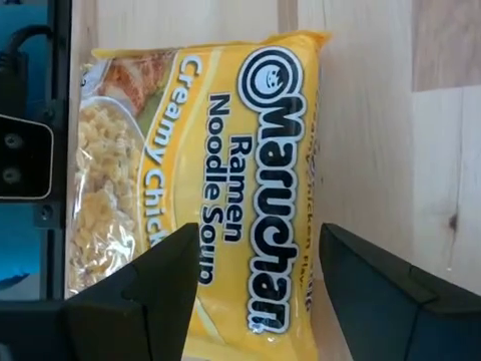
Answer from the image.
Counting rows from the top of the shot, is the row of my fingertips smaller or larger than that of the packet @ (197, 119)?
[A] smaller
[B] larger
[B]
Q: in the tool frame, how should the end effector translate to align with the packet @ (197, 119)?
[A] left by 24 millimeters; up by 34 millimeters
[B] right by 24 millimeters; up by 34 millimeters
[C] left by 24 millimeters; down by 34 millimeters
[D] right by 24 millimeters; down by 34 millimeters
[A]
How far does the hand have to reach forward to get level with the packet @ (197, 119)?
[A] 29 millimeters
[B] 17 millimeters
[A]
